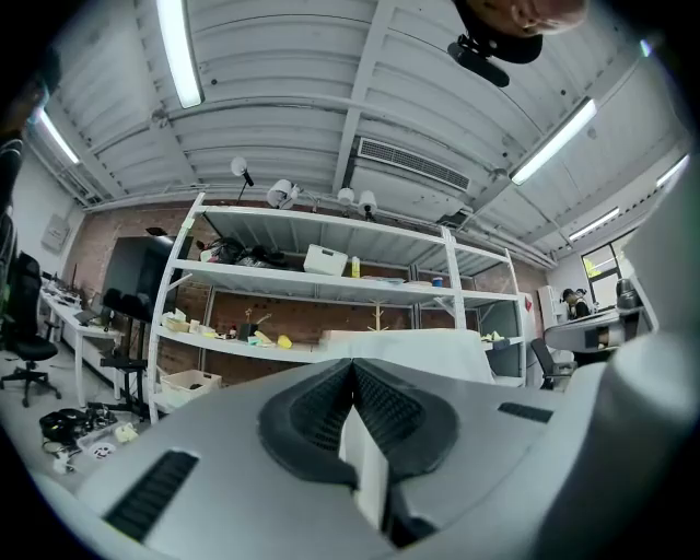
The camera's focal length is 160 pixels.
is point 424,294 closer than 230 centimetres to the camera yep
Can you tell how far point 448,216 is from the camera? 194.0 centimetres
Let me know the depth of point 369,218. 121.7 centimetres
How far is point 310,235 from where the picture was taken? 124.6 centimetres
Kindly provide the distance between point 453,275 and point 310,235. 113.1 centimetres
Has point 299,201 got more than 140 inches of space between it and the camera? nope
